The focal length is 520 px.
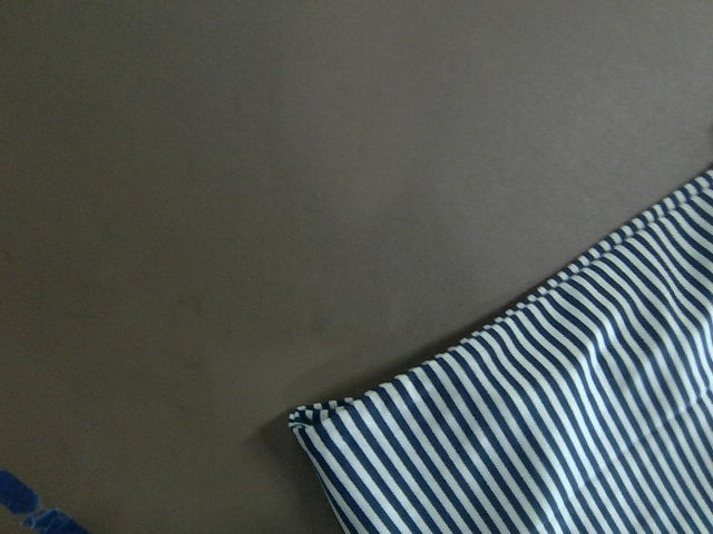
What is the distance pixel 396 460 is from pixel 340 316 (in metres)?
0.059

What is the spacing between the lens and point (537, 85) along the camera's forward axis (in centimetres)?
22.2

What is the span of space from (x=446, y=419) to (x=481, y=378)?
2.1 centimetres

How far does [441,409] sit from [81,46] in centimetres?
19.3

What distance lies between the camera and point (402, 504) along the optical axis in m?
0.197

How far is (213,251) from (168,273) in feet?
0.059

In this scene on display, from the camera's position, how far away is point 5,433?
0.184 m

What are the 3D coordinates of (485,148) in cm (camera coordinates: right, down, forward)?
(5.4, -5.1, 21.8)

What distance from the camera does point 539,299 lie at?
0.713ft

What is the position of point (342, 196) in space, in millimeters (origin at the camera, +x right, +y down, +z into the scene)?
(-6, -30, 207)

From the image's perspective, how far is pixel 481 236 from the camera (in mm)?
217

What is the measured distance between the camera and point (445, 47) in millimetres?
216

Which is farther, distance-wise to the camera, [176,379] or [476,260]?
[476,260]

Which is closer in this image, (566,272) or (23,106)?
(23,106)

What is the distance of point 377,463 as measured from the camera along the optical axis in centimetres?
19.7

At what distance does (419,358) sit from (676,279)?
12.1 centimetres

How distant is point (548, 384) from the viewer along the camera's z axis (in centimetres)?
20.7

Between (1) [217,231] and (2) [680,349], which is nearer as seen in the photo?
(1) [217,231]

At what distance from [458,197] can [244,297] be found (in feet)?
0.315

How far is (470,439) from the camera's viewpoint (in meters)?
0.203

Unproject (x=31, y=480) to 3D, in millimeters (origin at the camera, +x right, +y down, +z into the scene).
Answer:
(-117, 76, 185)
